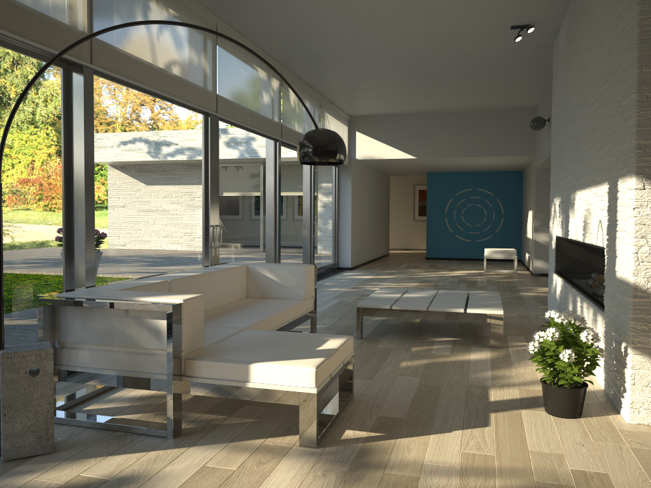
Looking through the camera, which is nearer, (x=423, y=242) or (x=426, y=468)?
(x=426, y=468)

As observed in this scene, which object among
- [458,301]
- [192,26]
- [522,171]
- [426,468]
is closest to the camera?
[426,468]

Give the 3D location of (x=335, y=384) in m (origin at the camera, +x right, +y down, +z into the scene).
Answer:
(0.07, 0.94, 3.58)

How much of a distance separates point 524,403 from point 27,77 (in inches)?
141

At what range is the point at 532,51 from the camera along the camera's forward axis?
6736mm

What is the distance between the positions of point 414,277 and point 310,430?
7.49m

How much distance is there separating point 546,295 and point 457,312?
3.69m

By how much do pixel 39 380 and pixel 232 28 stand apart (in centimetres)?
446

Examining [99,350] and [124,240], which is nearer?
[99,350]

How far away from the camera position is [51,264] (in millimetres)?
3726

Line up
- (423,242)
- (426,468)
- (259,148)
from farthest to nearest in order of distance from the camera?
(423,242) > (259,148) > (426,468)

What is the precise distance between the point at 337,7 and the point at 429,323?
320 centimetres

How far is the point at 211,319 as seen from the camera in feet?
12.5

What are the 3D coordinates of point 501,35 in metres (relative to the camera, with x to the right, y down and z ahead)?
(1.93, -2.19, 6.15)

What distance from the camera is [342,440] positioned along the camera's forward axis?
2683 millimetres

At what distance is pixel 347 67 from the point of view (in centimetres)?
750

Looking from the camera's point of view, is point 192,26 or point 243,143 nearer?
point 192,26

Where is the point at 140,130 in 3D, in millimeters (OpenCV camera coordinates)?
(-1481, -852, 4520)

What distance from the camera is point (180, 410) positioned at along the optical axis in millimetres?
2757

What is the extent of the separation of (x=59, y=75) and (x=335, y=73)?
15.1 feet

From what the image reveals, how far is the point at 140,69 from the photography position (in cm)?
439

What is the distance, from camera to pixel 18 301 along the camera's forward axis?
3.47 metres

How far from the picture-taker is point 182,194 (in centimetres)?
515
